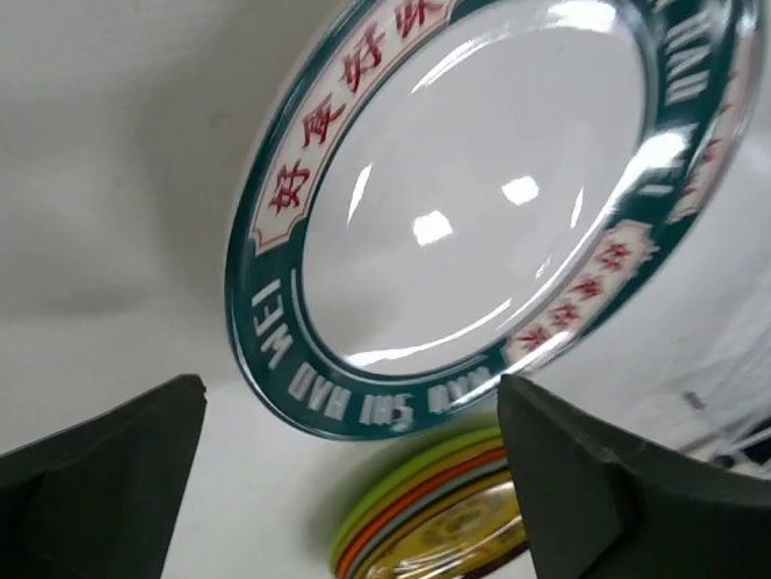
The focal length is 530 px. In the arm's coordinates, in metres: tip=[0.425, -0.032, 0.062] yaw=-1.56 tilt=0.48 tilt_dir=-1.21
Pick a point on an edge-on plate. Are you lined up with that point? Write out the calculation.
Edge-on plate: pixel (699, 37)
Where the gripper would land: (303, 315)
Error right in the picture ≈ 0.143 m
Error up in the picture ≈ 0.066 m
Picture right, in the arm's axes = (cos(yaw), sin(yaw)) = (cos(-1.56), sin(-1.56)) = (0.011, -1.000)
Picture up, in the arm's axes = (-sin(yaw), cos(yaw)) = (1.000, 0.011)
Move = error right × picture right + error up × picture up = 0.143 × (0.011, -1.000) + 0.066 × (1.000, 0.011) = (0.068, -0.142) m
Goal = tip + move = (0.425, -0.032) + (0.068, -0.142) = (0.493, -0.174) m
Length of the move = √(0.068² + (-0.142)²) = 0.157 m
Lined up (within 0.02 m)? 0.157 ≥ 0.02, so no
